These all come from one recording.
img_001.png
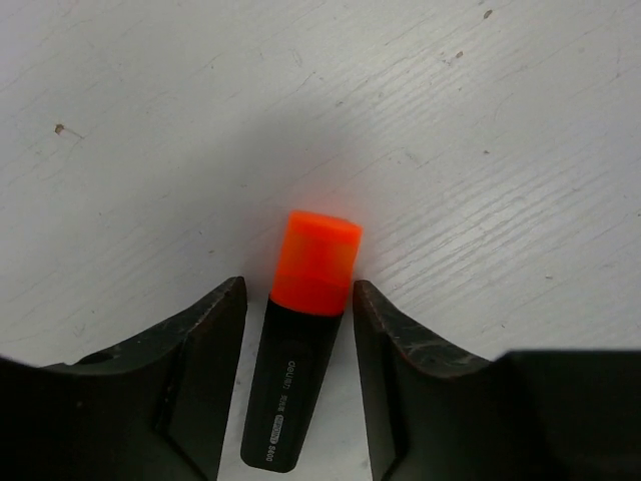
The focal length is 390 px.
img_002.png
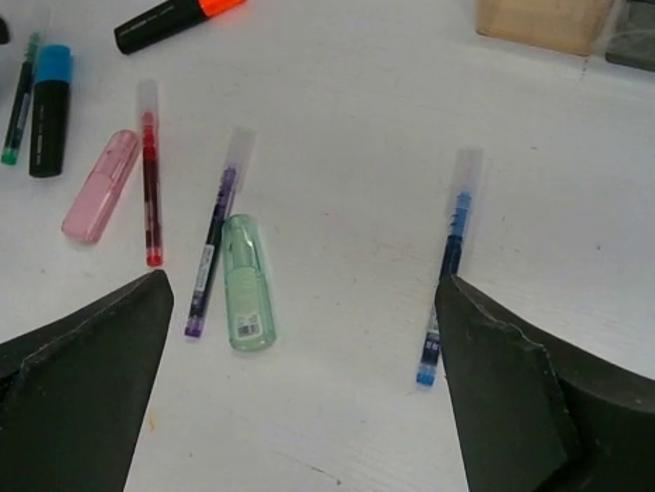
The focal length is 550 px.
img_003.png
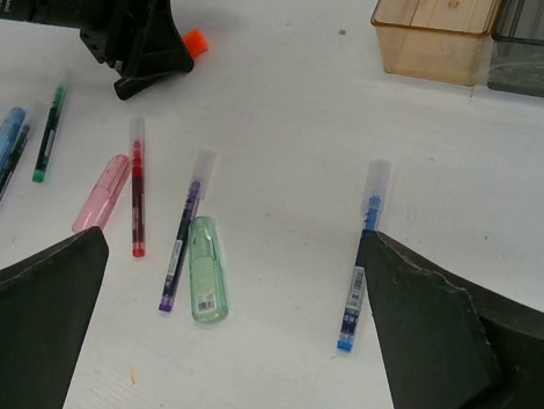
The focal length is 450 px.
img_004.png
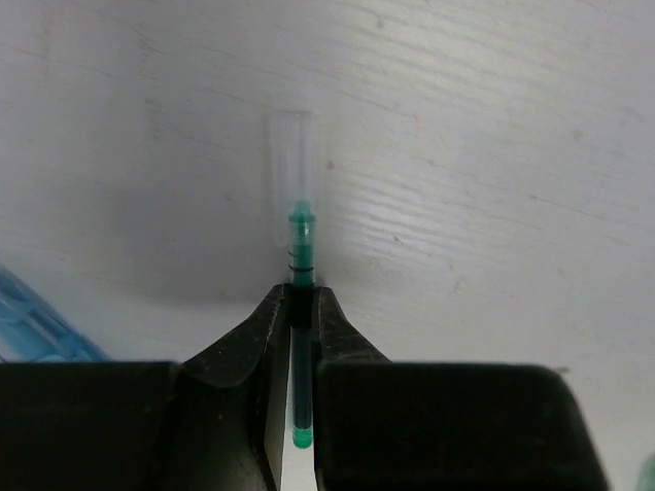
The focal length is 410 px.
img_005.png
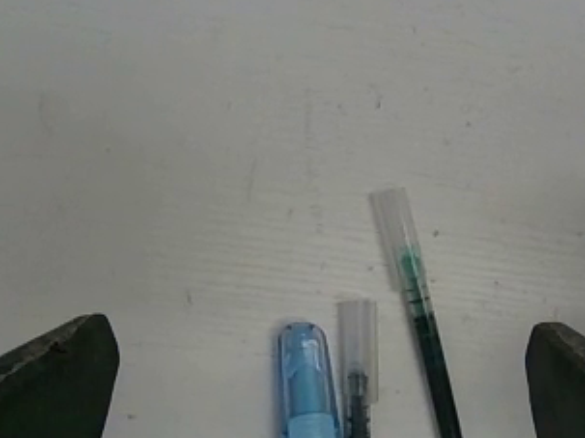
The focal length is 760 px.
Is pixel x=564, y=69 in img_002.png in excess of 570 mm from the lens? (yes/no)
No
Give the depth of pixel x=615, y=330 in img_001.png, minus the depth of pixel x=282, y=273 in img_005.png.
-167 mm
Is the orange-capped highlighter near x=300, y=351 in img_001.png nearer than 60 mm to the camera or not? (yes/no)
No
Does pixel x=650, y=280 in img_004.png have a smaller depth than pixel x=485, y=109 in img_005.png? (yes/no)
Yes
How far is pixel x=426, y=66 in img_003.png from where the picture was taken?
351 mm
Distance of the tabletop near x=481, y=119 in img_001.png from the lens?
137 mm
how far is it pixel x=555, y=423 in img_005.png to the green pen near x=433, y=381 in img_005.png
196 mm
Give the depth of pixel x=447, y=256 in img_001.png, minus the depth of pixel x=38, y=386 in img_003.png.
43 mm
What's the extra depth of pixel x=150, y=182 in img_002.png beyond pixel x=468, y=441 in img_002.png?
255 mm
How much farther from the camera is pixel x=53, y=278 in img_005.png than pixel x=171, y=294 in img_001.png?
155 mm
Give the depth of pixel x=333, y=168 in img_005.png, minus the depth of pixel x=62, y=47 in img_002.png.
-88 mm
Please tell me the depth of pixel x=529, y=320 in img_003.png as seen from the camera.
81 mm
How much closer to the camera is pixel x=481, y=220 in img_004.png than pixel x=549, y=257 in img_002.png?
168 mm
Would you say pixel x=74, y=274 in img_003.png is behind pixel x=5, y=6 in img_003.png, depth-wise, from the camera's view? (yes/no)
No
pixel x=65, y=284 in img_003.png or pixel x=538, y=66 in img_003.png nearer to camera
Pixel x=65, y=284 in img_003.png
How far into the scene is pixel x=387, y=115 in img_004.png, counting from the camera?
123 mm
